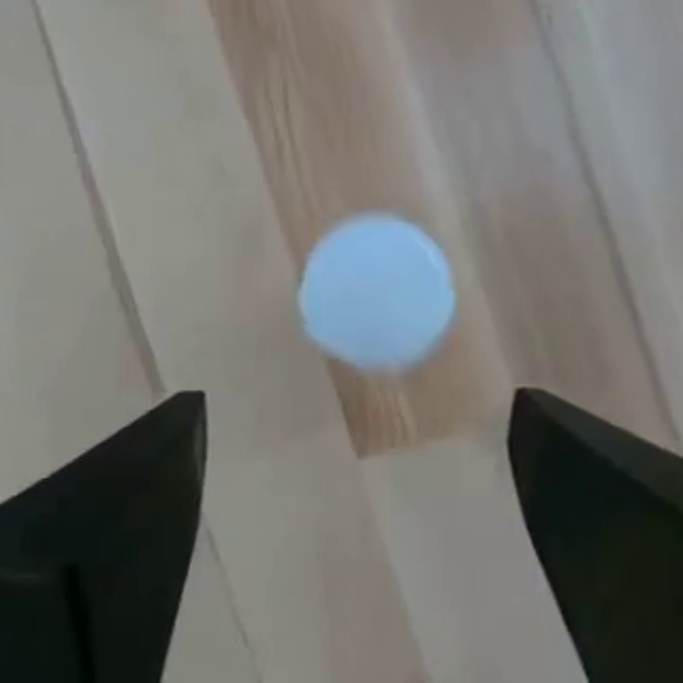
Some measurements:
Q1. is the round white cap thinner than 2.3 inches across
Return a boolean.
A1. true

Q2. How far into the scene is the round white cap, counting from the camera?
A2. Roughly 4.6 inches.

